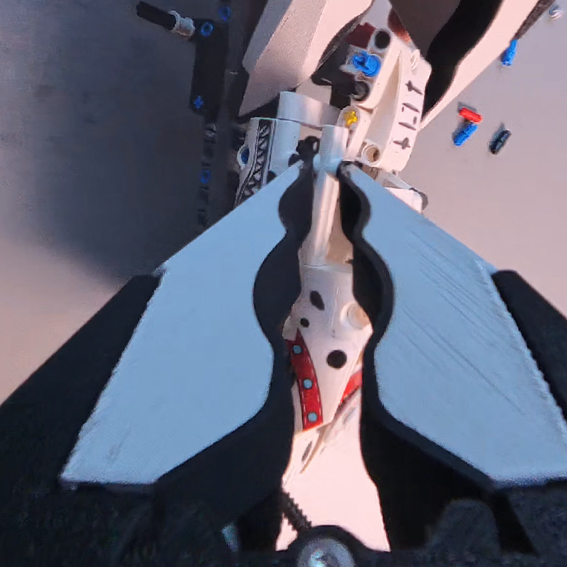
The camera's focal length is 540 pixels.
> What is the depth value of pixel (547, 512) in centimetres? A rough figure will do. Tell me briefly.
Looks like 6 cm.
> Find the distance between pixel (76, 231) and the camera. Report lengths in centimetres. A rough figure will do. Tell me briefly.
Looks like 22 cm.
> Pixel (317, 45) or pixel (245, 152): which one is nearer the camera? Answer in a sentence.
Pixel (317, 45) is nearer.
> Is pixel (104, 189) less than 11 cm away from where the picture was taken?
No
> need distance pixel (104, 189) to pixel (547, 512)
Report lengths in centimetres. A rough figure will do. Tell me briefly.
roughly 20 cm
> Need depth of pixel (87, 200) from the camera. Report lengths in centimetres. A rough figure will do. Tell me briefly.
Close to 22 cm.
